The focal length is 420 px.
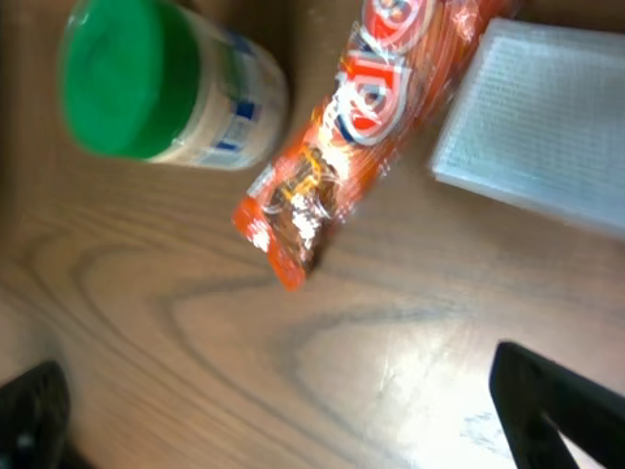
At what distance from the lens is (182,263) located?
0.254 meters

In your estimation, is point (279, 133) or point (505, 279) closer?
point (505, 279)

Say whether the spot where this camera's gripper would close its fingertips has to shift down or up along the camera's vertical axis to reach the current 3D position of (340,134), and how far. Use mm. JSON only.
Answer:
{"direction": "up", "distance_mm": 74}

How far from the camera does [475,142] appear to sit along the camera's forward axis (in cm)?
16.4

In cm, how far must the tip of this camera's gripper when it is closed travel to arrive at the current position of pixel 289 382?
12.8

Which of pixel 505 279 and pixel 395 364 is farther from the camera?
pixel 395 364

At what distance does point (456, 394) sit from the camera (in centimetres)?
17.3

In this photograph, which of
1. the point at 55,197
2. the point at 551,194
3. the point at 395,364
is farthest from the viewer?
the point at 55,197

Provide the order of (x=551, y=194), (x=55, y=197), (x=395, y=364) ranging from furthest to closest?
1. (x=55, y=197)
2. (x=395, y=364)
3. (x=551, y=194)

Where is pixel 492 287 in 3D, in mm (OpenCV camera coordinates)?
(66, 20, 164)

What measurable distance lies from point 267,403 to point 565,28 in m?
0.206

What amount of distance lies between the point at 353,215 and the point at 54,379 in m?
0.136

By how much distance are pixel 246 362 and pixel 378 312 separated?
0.085m

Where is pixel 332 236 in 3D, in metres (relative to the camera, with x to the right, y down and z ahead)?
(0.009, 0.001, 0.199)

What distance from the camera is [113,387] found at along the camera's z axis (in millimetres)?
301

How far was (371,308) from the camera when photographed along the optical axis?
190mm

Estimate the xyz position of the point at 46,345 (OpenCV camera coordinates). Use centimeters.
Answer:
(-23.9, 10.0, 35.4)

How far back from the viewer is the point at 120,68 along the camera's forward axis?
0.150 metres

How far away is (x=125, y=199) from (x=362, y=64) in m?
0.195

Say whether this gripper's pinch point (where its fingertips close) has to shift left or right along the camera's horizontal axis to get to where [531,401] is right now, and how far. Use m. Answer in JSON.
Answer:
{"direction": "right", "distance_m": 0.052}

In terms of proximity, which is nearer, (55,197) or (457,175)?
(457,175)

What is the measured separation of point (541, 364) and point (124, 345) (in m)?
0.277

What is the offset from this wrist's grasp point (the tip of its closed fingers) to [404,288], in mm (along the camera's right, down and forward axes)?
(48, -12, 87)

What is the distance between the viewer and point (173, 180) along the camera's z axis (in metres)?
0.254

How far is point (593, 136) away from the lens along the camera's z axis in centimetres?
14.6

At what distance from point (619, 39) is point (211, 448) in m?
0.268

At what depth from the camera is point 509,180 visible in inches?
6.27
